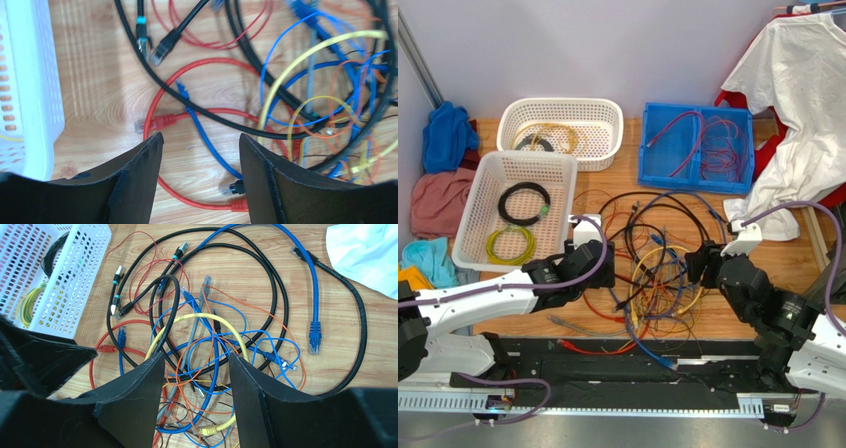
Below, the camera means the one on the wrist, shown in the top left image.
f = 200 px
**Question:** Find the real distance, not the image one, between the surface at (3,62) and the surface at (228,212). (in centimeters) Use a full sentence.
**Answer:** The segment joining the surface at (3,62) and the surface at (228,212) has a length of 28.1 centimeters.

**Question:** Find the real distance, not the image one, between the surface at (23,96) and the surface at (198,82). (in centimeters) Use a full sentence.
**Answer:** The segment joining the surface at (23,96) and the surface at (198,82) has a length of 15.3 centimeters.

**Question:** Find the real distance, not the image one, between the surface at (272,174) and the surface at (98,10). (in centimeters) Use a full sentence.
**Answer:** The segment joining the surface at (272,174) and the surface at (98,10) has a length of 22.7 centimeters.

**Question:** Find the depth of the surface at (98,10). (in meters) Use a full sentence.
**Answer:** Relative to the camera, the surface at (98,10) sits at a depth of 0.207 meters.

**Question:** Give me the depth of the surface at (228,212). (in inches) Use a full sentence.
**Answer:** The camera sees the surface at (228,212) at a depth of 9.4 inches.

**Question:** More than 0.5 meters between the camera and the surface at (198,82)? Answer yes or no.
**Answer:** No

